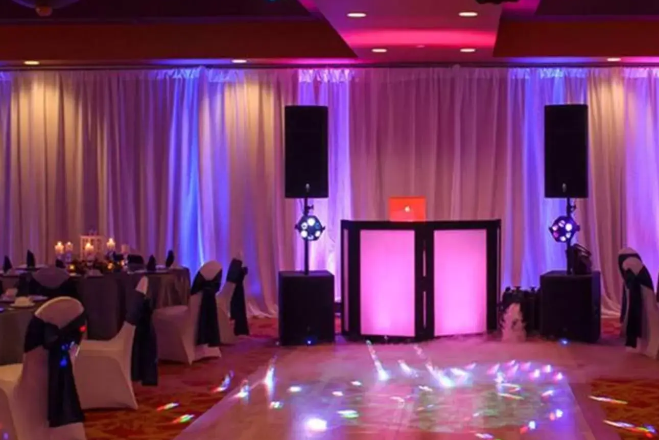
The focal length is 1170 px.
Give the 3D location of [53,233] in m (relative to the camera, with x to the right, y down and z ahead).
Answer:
(-3.20, 0.17, 13.86)

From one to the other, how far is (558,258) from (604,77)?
215cm

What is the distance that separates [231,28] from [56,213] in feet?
10.1

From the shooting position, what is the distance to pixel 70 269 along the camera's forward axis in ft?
34.5

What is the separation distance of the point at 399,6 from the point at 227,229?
502 centimetres

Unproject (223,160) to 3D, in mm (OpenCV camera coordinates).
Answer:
(-1225, -682, 13790)

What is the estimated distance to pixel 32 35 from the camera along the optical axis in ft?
42.7

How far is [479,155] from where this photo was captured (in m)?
13.6

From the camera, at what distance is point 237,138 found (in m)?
13.8

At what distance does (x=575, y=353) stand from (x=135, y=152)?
5938 millimetres

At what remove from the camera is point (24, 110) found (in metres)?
13.8

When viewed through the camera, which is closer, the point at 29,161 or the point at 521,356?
the point at 521,356

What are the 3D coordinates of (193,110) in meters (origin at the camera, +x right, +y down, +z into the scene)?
(-1.57, -1.27, 13.83)

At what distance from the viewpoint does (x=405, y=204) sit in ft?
40.3

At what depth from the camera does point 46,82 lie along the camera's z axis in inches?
545

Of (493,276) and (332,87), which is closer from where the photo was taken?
(493,276)

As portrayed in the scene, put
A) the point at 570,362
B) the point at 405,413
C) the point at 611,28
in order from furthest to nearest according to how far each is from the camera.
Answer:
the point at 611,28 > the point at 570,362 > the point at 405,413

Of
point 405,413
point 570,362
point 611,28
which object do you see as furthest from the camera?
point 611,28

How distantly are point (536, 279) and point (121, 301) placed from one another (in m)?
5.25

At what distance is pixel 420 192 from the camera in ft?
44.9

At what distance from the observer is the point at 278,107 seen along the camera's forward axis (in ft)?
45.2

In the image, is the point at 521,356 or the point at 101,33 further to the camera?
the point at 101,33

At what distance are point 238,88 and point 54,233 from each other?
2.72m
